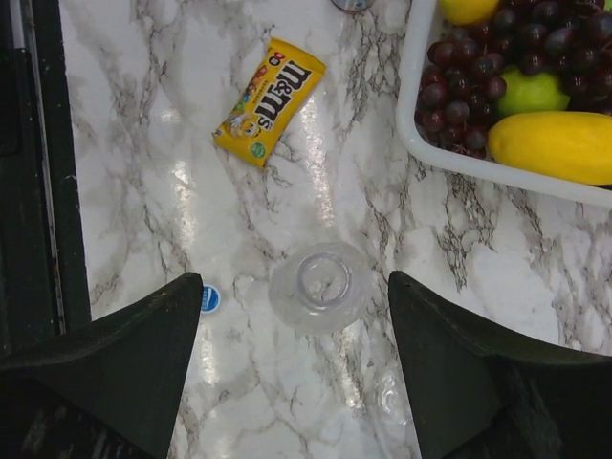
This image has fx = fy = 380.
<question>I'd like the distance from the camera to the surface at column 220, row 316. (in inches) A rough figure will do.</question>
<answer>15 in.</answer>
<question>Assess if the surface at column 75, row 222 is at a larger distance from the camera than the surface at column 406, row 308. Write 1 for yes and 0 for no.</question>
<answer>1</answer>
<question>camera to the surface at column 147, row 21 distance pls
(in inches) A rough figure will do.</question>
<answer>15 in.</answer>
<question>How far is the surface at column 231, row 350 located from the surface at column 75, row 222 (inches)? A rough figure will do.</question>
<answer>8 in.</answer>
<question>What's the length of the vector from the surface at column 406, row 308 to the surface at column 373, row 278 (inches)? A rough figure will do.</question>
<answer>11 in.</answer>
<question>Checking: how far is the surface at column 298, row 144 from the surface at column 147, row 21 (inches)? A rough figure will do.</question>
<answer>8 in.</answer>
